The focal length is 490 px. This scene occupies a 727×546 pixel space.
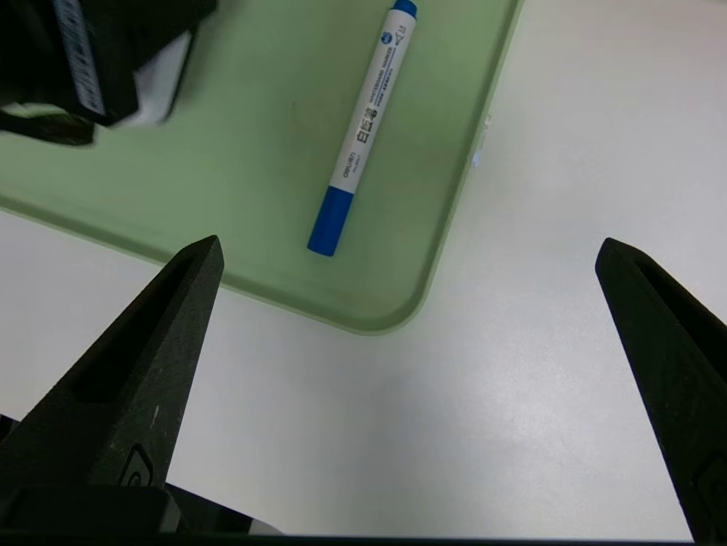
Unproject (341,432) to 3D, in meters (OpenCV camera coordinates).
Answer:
(-0.014, 0.098, 0.302)

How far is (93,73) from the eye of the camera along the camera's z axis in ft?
0.552

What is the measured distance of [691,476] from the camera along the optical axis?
7.9cm

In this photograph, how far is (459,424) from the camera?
0.291 meters

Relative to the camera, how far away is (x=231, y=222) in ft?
0.991

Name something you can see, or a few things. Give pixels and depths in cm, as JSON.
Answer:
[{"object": "marker", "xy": [365, 129], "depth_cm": 27.2}, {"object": "desk", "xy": [559, 341], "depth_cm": 27.9}]

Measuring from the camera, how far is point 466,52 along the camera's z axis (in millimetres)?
273

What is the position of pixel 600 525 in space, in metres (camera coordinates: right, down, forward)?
(0.138, 0.146, 0.282)

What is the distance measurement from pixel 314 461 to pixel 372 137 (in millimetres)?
199

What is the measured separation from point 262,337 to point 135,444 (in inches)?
9.07

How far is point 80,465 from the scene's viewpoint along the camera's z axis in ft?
0.213

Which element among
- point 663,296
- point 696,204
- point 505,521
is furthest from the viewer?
point 505,521

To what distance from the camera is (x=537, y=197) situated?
0.275 m

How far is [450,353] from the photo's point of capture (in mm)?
289

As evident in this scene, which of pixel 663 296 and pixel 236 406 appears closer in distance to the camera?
pixel 663 296

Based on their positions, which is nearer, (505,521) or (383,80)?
(383,80)

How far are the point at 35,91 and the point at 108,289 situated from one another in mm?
165

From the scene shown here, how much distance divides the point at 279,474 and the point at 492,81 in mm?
266
